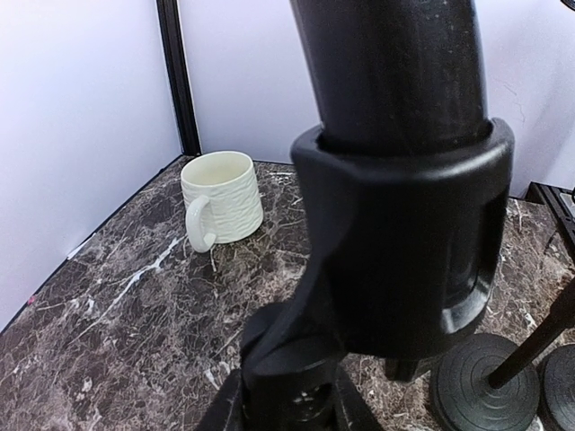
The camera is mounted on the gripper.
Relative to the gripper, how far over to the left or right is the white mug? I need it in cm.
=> left by 6.8 cm
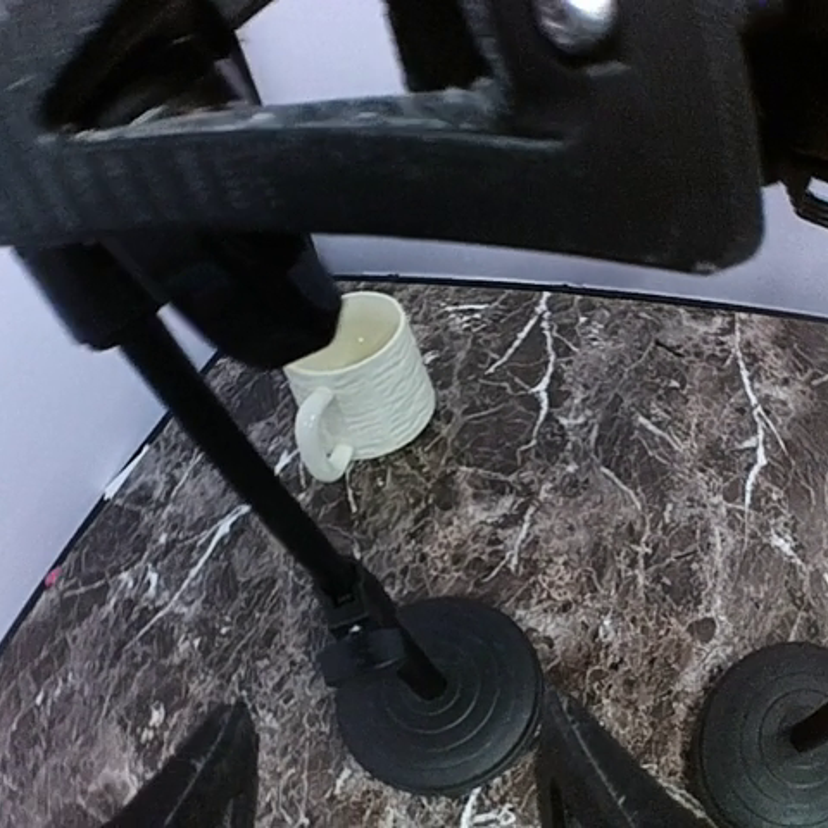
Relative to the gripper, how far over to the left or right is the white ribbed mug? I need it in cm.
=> left by 1.6 cm
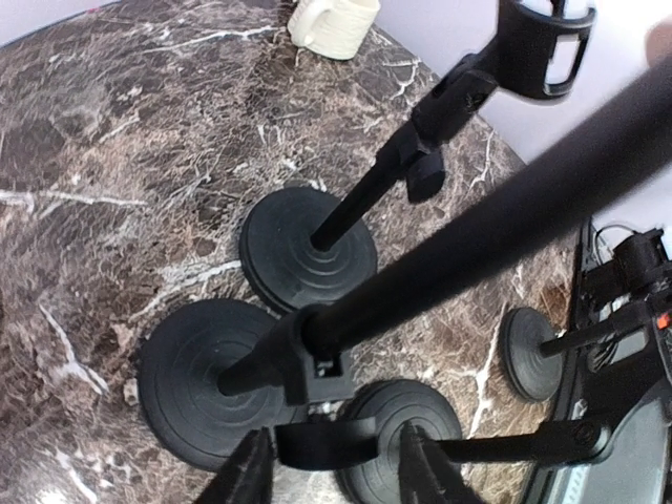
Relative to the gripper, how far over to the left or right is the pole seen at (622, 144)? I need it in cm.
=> right by 3.1 cm
